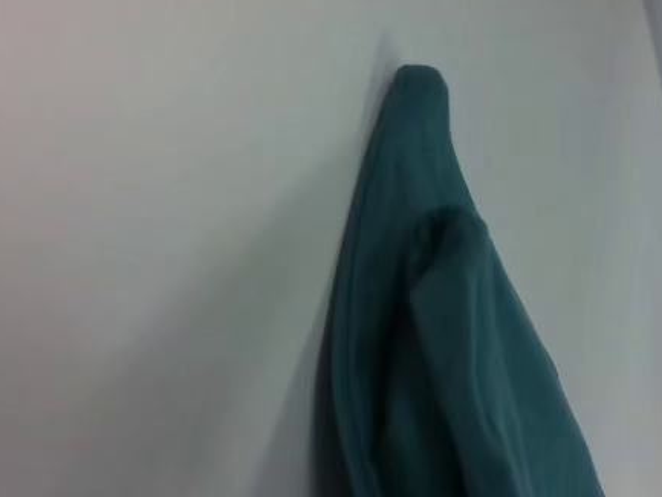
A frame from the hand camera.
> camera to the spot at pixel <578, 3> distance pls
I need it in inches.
approx. 25.0in
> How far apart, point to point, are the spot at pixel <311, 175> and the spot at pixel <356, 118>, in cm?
approx. 4.0cm
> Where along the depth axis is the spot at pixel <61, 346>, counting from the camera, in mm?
approx. 162mm
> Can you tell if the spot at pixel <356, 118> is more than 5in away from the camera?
yes
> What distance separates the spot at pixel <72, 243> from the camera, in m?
approx. 0.168m
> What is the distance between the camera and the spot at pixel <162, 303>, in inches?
approx. 7.4in
